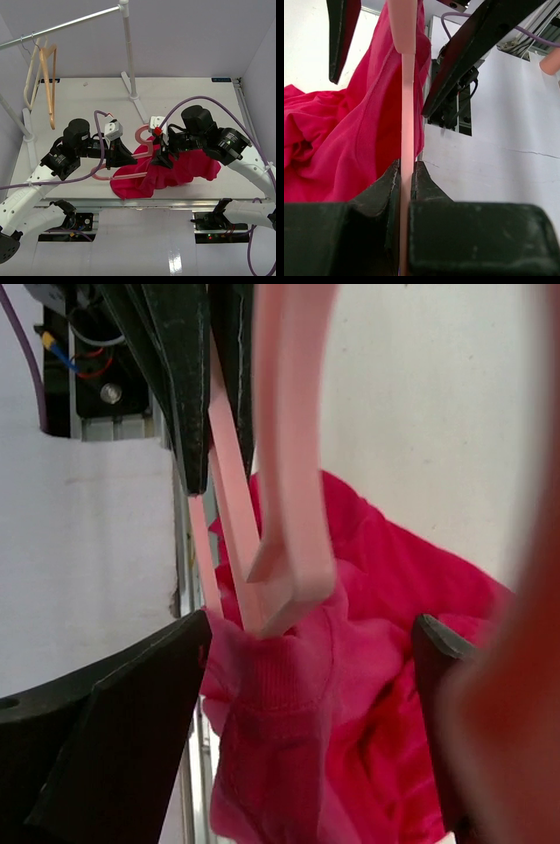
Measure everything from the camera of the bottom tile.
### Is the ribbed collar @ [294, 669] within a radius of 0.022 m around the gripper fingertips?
no

